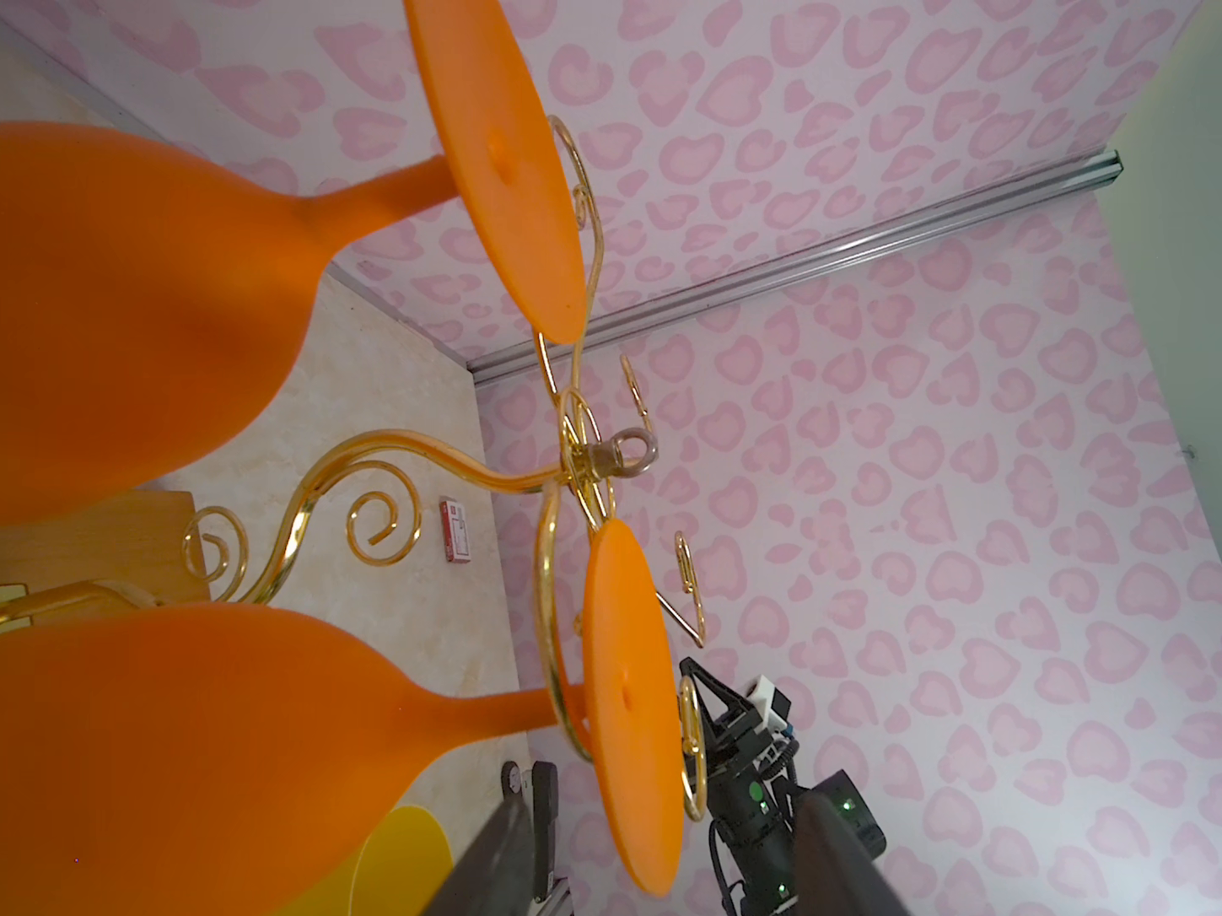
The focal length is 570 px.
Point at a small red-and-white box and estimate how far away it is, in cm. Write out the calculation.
Pixel: (454, 525)
Opposite edges: (451, 499), (459, 562)
Apparent size = √((459 - 451)² + (562 - 499)²) = 64 px
Physical size ≈ 7.4 cm
Depth = focal length · physical size / apparent size = 570 · 7.4 / 64 = 65.9 cm
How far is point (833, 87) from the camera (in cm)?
57.7
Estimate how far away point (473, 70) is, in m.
0.104
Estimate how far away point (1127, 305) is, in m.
0.764
